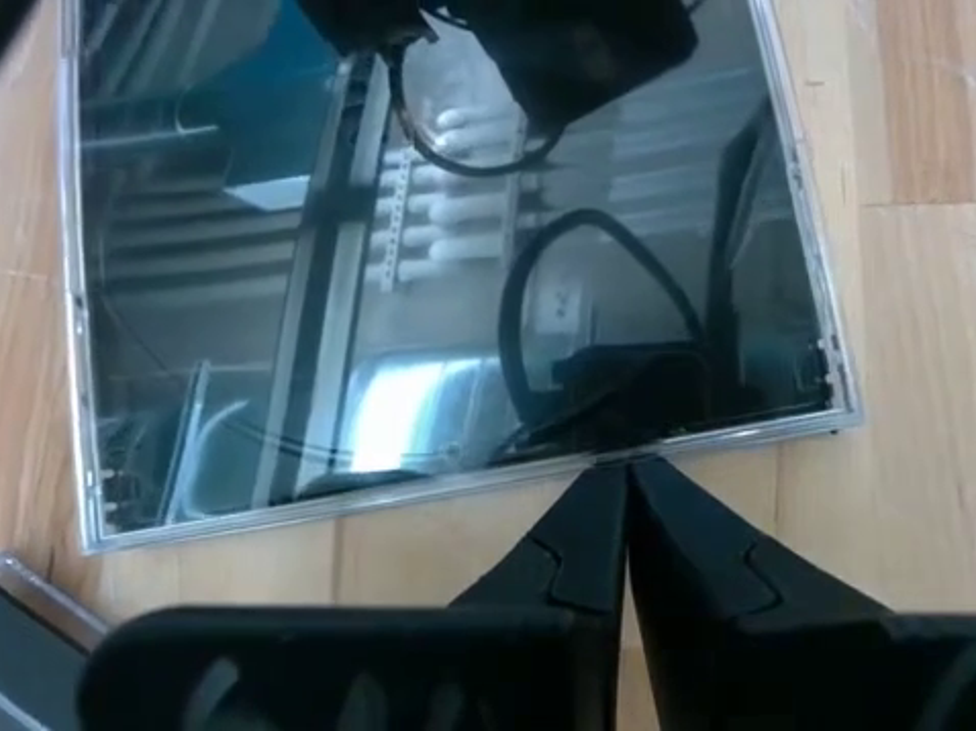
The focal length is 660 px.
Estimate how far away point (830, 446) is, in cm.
9.8
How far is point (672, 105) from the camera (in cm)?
10.8
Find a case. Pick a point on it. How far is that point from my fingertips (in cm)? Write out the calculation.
Where the fingertips would meet: pixel (630, 485), depth: about 11.0 cm
Case: pixel (288, 262), depth: about 11.4 cm
Ahead = object depth - fingertip depth = 11.4 - 11.0 = 0.4 cm
Right of the fingertips: about -5.8 cm
Down from the fingertips: about -3.8 cm
Distance = sqrt(ahead^2 + right^2 + down^2) = sqrt(0.4^2 + (-5.8)^2 + (-3.8)^2) = 6.9 cm
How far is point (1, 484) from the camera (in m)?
0.12
